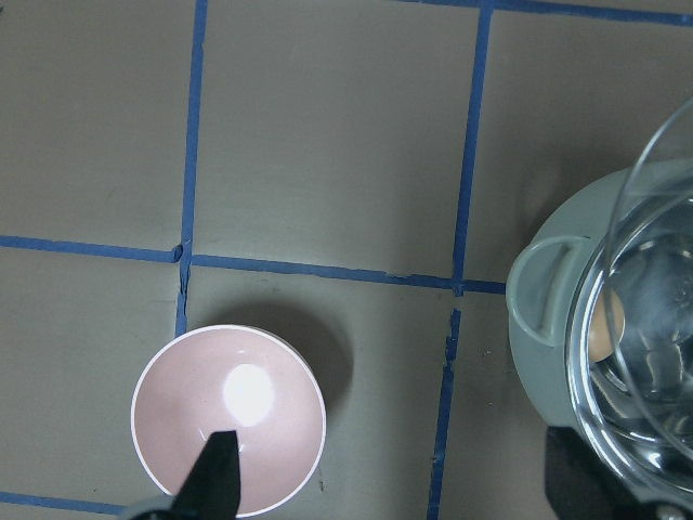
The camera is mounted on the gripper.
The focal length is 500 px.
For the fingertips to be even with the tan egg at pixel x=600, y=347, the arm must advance 0.200 metres.
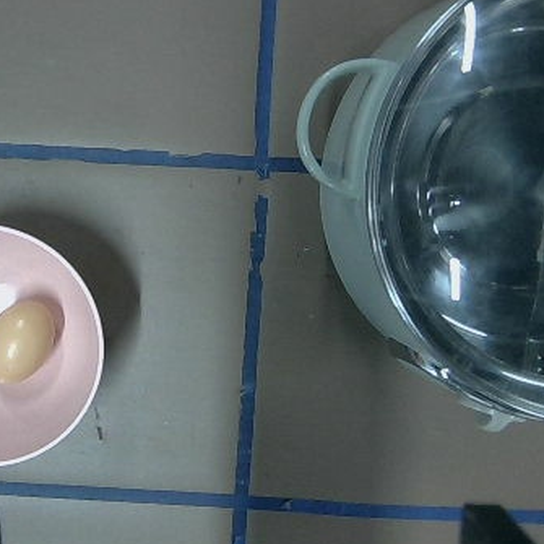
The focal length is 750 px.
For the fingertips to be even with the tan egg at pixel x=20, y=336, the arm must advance 0.327 metres.
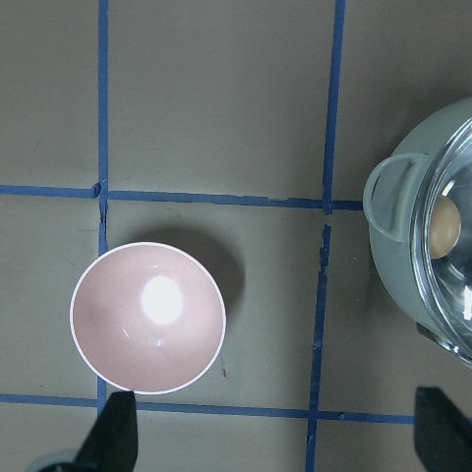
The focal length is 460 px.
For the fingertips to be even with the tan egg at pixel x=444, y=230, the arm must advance 0.253 metres.
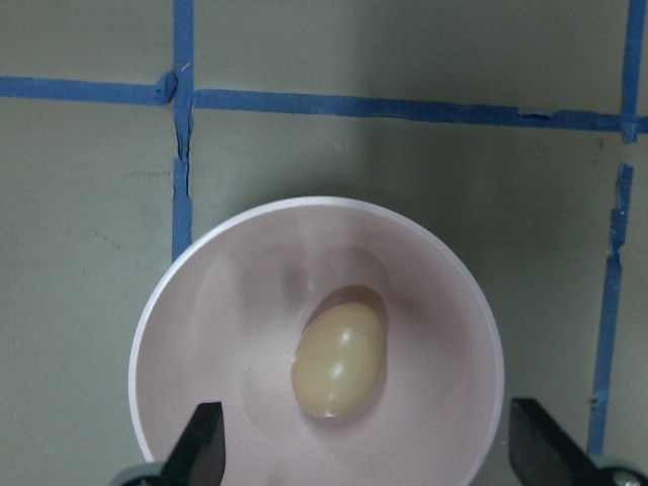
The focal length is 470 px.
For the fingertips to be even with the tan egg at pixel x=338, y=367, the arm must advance 0.060 metres.
